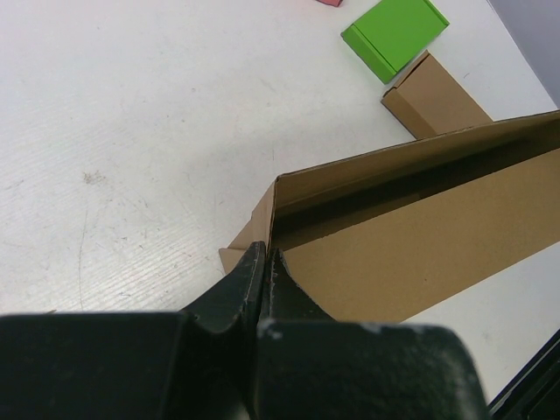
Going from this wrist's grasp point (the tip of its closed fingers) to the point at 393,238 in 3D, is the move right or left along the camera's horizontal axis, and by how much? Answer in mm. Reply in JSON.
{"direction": "right", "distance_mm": 71}

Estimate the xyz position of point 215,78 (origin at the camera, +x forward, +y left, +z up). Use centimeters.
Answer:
(38.6, 7.0, 15.3)

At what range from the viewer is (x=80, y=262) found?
0.317 m

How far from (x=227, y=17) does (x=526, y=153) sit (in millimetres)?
344

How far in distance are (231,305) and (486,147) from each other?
25.7 cm

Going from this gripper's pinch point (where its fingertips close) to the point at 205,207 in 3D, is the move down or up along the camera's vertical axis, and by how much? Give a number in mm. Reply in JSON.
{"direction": "up", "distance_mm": 23}

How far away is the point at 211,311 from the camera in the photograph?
79 millimetres

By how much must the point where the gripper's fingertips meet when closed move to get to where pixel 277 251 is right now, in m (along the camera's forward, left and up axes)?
(-0.015, -0.005, 0.002)

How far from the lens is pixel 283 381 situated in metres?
0.029

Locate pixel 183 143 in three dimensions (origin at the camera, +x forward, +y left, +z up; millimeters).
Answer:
(363, 100, 74)

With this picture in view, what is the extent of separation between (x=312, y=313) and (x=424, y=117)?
15.86 inches

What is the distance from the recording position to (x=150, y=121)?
359 mm

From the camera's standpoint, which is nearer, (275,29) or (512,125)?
(512,125)

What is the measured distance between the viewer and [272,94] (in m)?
0.400

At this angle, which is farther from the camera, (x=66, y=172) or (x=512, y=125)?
(x=66, y=172)

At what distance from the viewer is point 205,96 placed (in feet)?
1.244

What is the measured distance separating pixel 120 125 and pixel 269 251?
287 millimetres

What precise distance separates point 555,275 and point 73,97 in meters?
0.621

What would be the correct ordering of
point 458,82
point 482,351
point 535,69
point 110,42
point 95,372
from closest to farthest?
point 95,372 → point 110,42 → point 482,351 → point 458,82 → point 535,69

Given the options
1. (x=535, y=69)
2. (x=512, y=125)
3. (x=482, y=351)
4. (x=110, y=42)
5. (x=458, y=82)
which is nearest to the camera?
(x=512, y=125)

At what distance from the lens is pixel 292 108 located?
404 mm

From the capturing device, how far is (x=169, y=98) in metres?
0.368

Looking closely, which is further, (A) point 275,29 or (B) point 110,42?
(A) point 275,29

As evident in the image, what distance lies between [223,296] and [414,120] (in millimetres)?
401

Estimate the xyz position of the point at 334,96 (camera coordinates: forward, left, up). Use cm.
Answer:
(42.1, -6.9, 14.4)

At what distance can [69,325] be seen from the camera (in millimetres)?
33

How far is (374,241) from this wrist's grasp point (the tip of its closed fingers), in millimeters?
73
